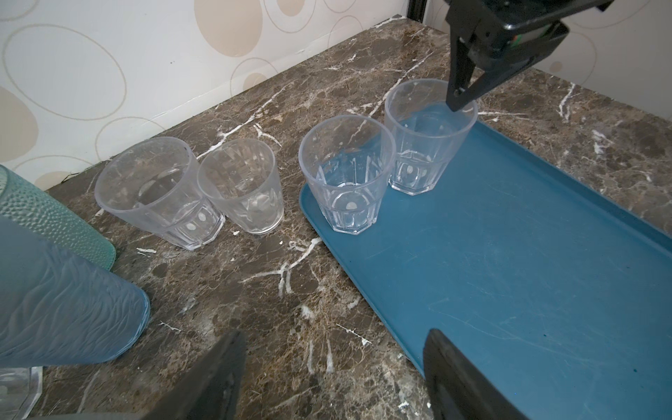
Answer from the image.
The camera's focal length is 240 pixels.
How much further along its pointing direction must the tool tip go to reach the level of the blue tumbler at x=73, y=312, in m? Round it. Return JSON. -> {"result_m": 0.05}
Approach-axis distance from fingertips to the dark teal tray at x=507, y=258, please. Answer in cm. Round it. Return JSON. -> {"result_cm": 13}
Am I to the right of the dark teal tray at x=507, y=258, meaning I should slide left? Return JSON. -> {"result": false}
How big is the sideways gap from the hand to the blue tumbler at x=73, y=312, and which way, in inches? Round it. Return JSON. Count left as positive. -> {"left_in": 7}
